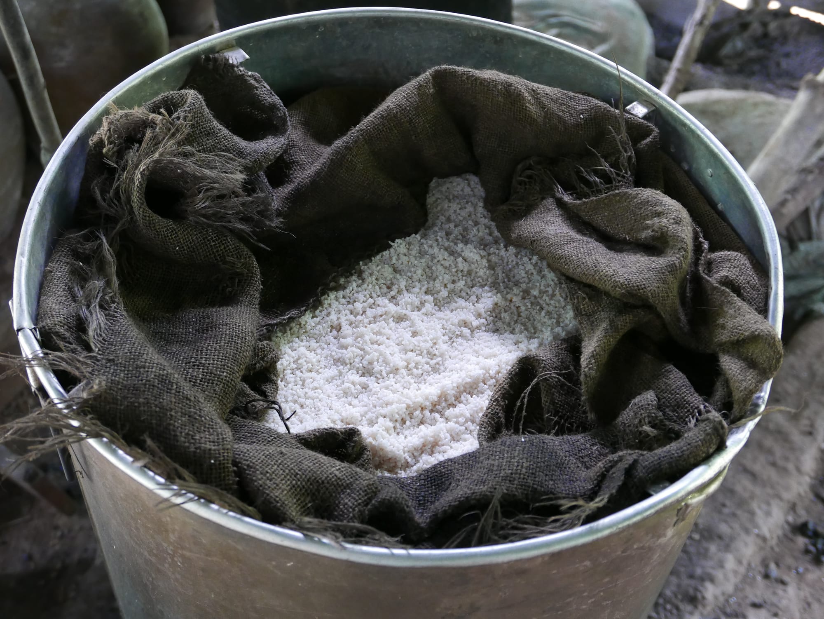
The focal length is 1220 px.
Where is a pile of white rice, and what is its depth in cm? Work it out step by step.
Position in the image: (422, 336)
Endpoints: (293, 430), (525, 249)
Span in the image = sqrt((525 - 293)^2 + (430 - 249)^2) = 294 px
True span ≈ 21.8 cm
Distance from the camera = focal length * true span / span in the image = 1220 * 21.8 / 294 = 90.5 cm
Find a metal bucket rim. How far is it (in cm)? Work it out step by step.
Position in the image: (403, 555)
Endpoints: (16, 278), (766, 394)
Span in the image = sqrt((766 - 16)^2 + (394 - 278)^2) = 759 px
True span ≈ 42.8 cm
Distance from the camera = focal length * true span / span in the image = 1220 * 42.8 / 759 = 68.8 cm
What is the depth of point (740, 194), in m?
0.865
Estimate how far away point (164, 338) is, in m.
0.818
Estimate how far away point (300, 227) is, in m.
0.945
